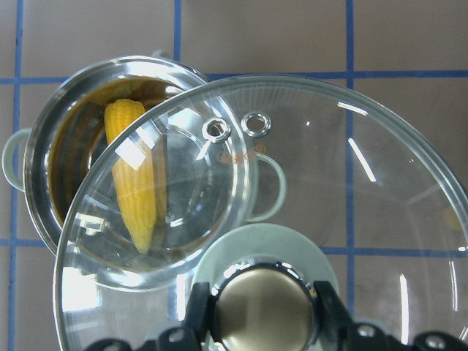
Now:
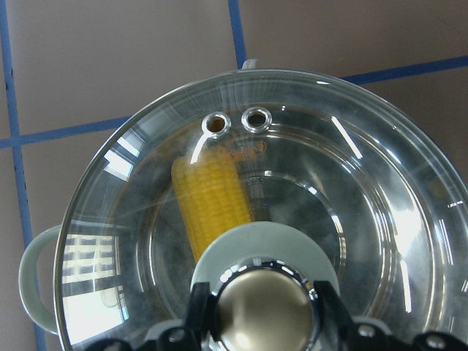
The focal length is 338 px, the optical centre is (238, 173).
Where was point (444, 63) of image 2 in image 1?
[311, 74]
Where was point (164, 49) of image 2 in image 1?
[127, 33]
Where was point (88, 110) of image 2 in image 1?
[69, 68]
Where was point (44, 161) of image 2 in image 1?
[35, 97]
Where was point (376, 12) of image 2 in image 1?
[273, 32]
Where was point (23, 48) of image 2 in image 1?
[32, 17]
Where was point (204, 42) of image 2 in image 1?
[154, 33]
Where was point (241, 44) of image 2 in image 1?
[179, 39]
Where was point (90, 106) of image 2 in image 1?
[71, 65]
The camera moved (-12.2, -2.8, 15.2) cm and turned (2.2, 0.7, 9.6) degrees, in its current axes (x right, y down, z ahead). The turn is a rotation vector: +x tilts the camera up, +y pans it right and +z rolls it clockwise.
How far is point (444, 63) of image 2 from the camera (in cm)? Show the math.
Match in image 1: (311, 74)
Lens distortion: small
Without the rotation = (311, 74) rotated by (-2.2, -0.7, -9.6) degrees = (290, 78)
Disparity in x = 290 - 444 = -154 px
Pixels from centre = 290 - 238 = 52 px
Depth = (focal length * move right - pixels from centre * move ahead) / disparity = (338 * (-12.2) - 52 * 15.2) / (-154) = (-4123.6 - 790.4) / (-154) = -4914 / (-154) = 31.9 cm
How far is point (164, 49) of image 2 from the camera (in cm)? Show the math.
Match in image 1: (127, 33)
Lens distortion: small
Without the rotation = (127, 33) rotated by (-2.2, -0.7, -9.6) degrees = (103, 68)
Disparity in x = 103 - 164 = -61 px
Pixels from centre = 103 - 238 = -135 px
Depth = (focal length * move right - pixels from centre * move ahead) / disparity = (338 * (-12.2) - (-135) * 15.2) / (-61) = (-4123.6 - (-2052)) / (-61) = -2071.6 / (-61) = 34.0 cm
